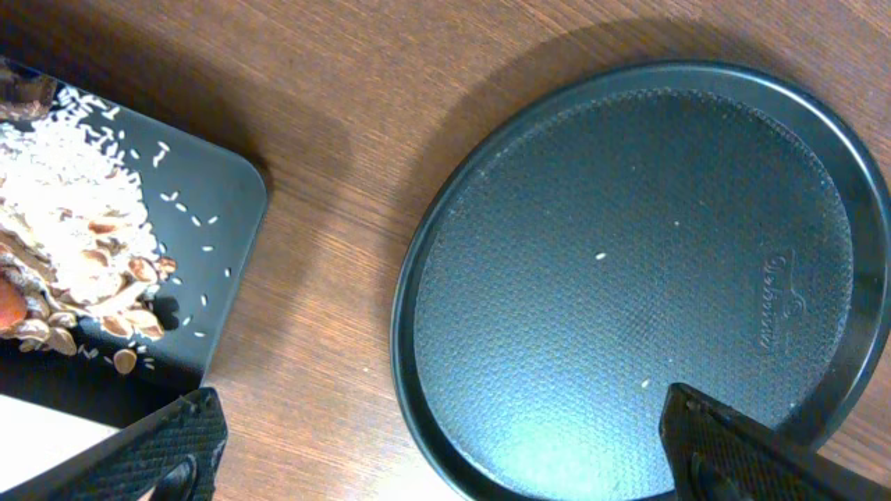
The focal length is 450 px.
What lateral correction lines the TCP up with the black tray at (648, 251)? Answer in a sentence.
The side offset from the fingertips to the black tray at (648, 251) works out to 14.3 cm right.

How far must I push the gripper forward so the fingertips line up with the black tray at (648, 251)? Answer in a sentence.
The remaining forward travel before the fingers are even with the black tray at (648, 251) is 21.8 cm.

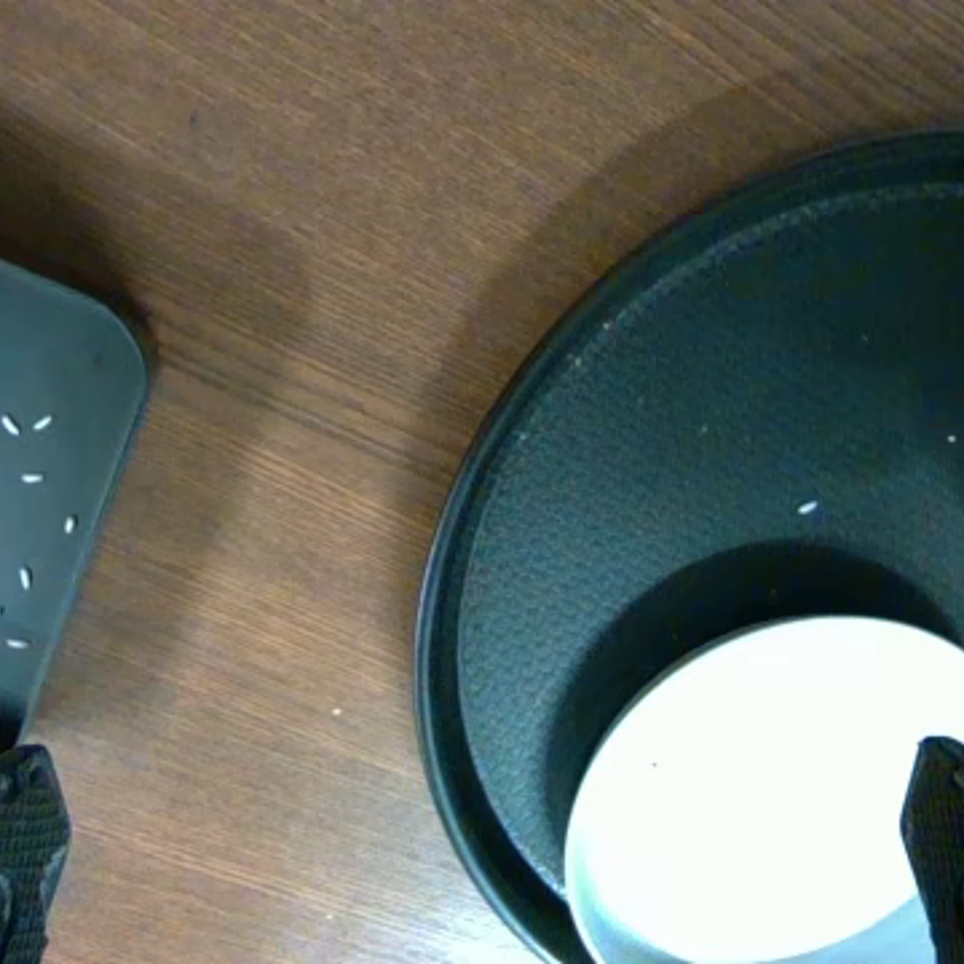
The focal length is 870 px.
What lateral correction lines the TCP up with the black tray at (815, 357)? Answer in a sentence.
The side offset from the fingertips to the black tray at (815, 357) works out to 11.3 cm right.

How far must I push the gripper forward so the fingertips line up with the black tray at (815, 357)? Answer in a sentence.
The remaining forward travel before the fingers are even with the black tray at (815, 357) is 22.4 cm.

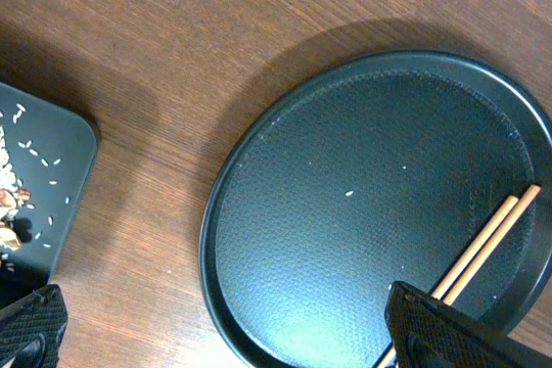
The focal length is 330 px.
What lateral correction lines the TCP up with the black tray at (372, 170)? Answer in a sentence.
The side offset from the fingertips to the black tray at (372, 170) works out to 13.7 cm right.

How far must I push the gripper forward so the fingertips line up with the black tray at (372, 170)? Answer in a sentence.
The remaining forward travel before the fingers are even with the black tray at (372, 170) is 22.0 cm.

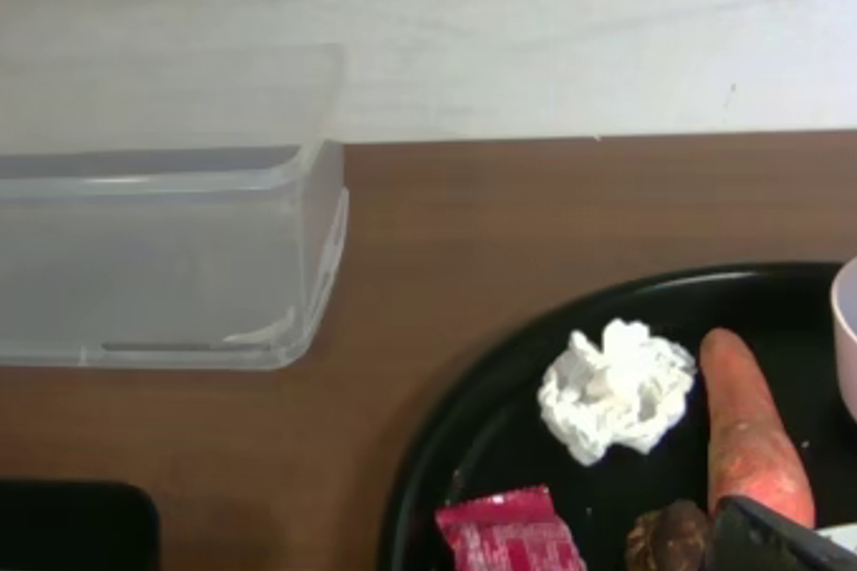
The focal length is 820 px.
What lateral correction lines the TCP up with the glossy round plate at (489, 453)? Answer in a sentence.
The side offset from the fingertips to the glossy round plate at (489, 453) works out to 7.0 cm right.

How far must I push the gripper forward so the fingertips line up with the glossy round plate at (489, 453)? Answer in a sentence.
The remaining forward travel before the fingers are even with the glossy round plate at (489, 453) is 18.8 cm.

